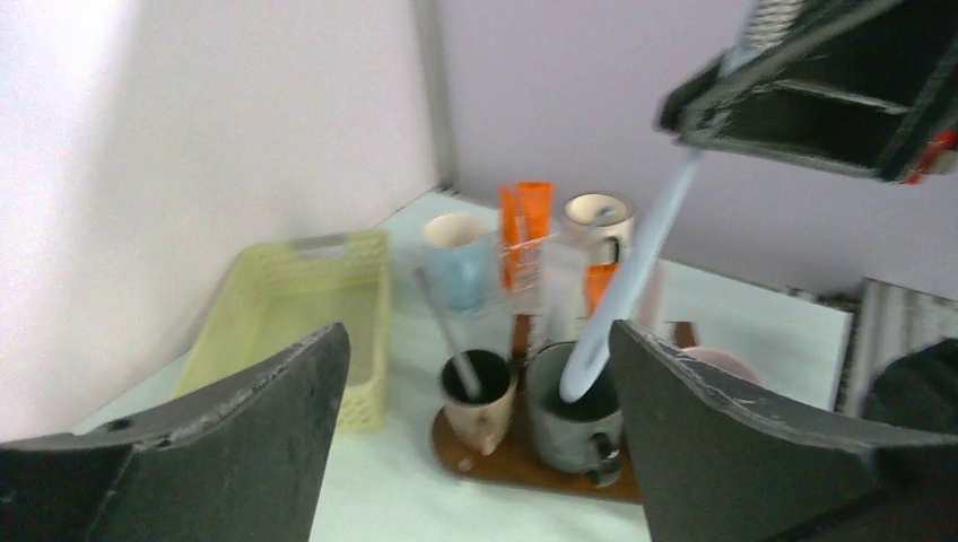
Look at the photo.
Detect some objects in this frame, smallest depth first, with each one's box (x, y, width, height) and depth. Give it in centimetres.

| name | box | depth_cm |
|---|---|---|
| dark gray mug | [525, 342, 97, 145] | 39.6 |
| beige mug | [438, 350, 79, 105] | 41.9 |
| gray stick | [413, 266, 69, 135] | 45.2 |
| brown wooden tray | [432, 395, 210, 109] | 46.0 |
| orange packet | [585, 263, 34, 53] | 46.8 |
| light blue cup | [424, 213, 72, 98] | 59.8 |
| orange packet | [517, 182, 37, 59] | 62.2 |
| orange packet | [499, 186, 22, 104] | 62.8 |
| white mug | [564, 192, 71, 73] | 63.0 |
| light green plastic bin | [174, 230, 218, 200] | 72.2 |

